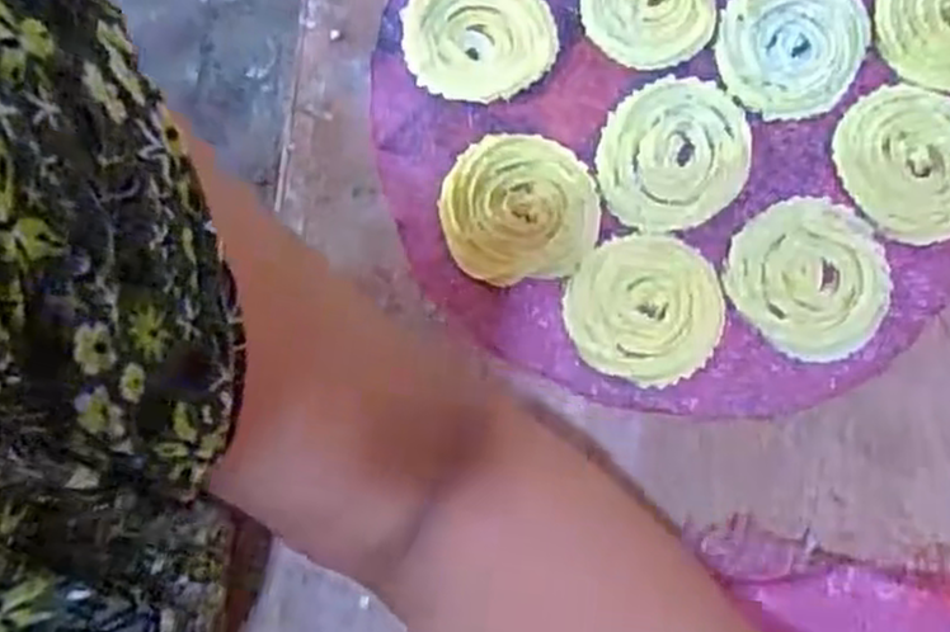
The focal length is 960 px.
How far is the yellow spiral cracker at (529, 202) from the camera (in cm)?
48.3
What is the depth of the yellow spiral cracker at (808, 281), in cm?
47.5
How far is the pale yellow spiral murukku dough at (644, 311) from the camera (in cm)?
46.9
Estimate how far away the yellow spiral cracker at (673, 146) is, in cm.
49.3
